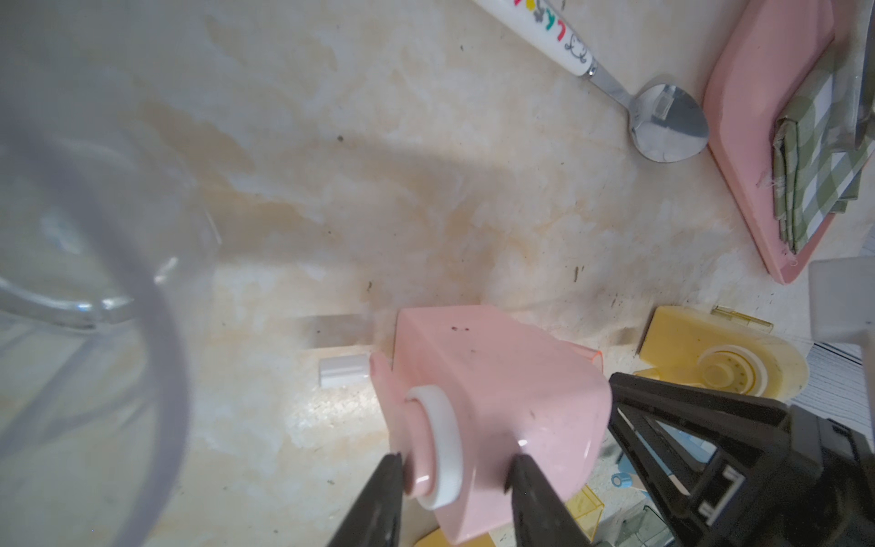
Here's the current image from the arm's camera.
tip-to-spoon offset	Right 5.0 inches / up 3.5 inches / forward 5.2 inches.
